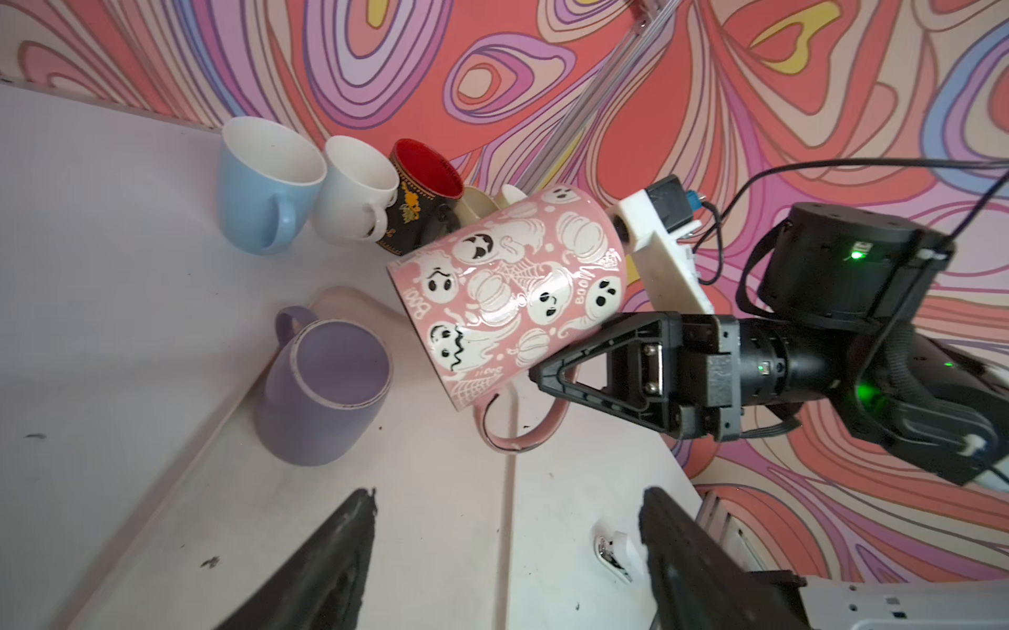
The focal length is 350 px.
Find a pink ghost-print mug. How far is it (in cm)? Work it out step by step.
Pixel: (510, 287)
Edge pixels: (434, 368), (626, 276)
Apparent size = √((626 - 434)² + (368 - 276)²) = 213 px
Actual size ≈ 11.1 cm
Depth = focal length × actual size / apparent size = 350 × 11.1 / 213 = 18.2 cm
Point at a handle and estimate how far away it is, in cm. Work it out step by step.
Pixel: (285, 232)
Edge pixels: (277, 251), (288, 198)
Apparent size = √((288 - 277)² + (251 - 198)²) = 54 px
Actual size ≈ 4.6 cm
Depth = focal length × actual size / apparent size = 350 × 4.6 / 54 = 29.8 cm
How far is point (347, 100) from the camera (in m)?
0.522
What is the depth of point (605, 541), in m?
0.426
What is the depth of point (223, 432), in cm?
26.5
